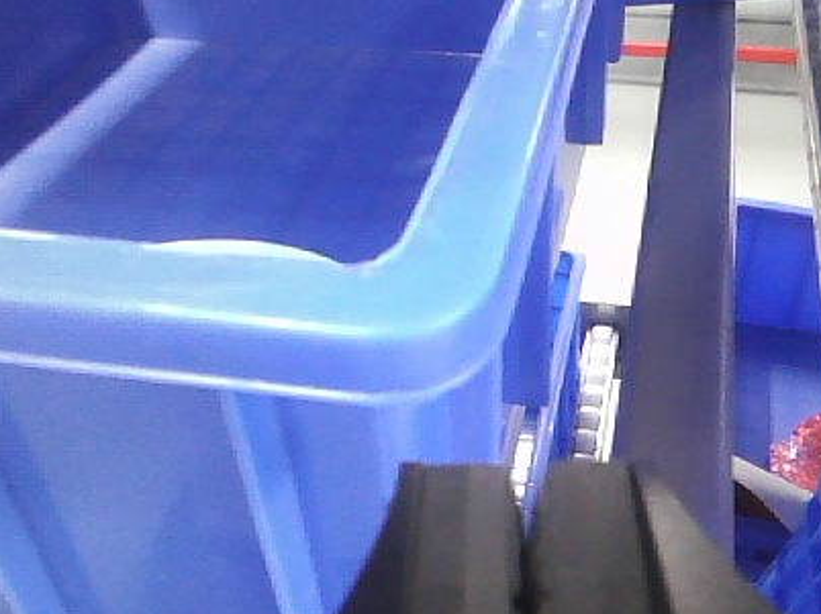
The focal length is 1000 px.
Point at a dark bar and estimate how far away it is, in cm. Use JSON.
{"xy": [695, 274], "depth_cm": 38.4}
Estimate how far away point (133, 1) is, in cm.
64.1
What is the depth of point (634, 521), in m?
0.099
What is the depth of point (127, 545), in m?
0.207
